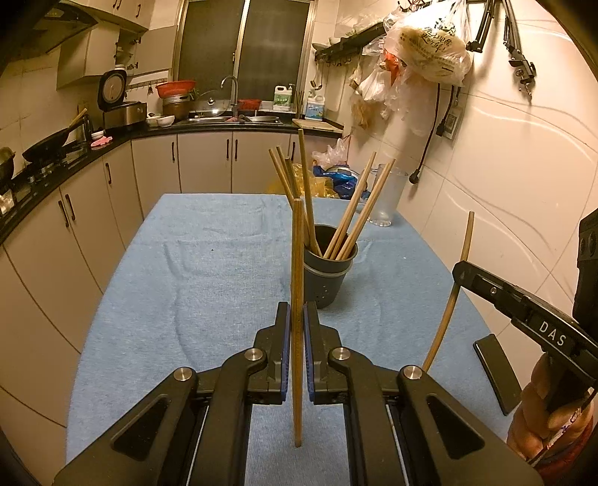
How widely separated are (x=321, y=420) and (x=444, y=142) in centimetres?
80.0

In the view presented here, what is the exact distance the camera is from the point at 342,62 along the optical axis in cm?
118.8

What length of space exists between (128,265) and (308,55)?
1960mm

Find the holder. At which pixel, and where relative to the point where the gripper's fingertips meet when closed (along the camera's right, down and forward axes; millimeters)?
[328, 274], offset (43, 0, 167)

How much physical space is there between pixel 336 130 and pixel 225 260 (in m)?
1.309

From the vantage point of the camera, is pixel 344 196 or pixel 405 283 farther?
pixel 344 196

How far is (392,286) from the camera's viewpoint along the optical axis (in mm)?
398

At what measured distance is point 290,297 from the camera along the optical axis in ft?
1.137

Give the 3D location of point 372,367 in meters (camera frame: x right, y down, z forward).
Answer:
(0.027, 0.042, 0.070)

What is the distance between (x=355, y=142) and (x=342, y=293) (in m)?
1.115

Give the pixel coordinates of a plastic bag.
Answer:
(429, 41)

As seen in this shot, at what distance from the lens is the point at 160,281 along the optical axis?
32.5 centimetres

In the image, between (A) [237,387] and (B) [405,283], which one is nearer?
(A) [237,387]

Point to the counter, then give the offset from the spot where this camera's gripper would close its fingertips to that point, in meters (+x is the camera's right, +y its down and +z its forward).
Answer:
[186, 284], offset (-0.173, 0.023, 0.202)

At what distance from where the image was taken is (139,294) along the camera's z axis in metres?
0.296

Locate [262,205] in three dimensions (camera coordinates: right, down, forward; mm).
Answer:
(-84, -106, 564)

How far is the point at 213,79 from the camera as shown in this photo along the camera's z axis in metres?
1.450

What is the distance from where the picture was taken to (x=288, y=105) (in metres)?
1.670

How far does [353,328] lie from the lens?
315mm
